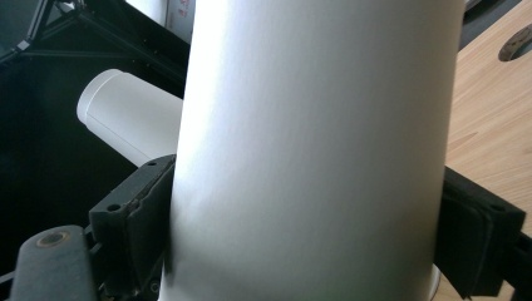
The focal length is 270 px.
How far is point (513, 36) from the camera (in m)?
0.320
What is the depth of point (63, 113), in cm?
162.0
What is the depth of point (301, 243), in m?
0.058
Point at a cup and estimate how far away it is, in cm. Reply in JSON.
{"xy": [314, 126], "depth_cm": 5.5}
